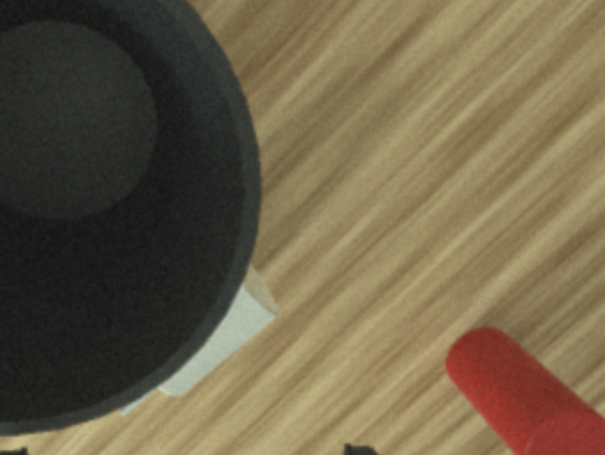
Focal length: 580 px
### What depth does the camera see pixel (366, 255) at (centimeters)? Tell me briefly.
The camera is 19.8 cm from pixel (366, 255).

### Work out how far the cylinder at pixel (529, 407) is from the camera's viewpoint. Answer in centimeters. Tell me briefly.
It's about 18.2 cm away.

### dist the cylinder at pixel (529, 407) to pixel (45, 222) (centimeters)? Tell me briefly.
Best guess: 14.9 cm.

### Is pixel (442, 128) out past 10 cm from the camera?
yes

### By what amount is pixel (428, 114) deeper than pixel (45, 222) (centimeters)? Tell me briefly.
Estimated 2.6 cm.

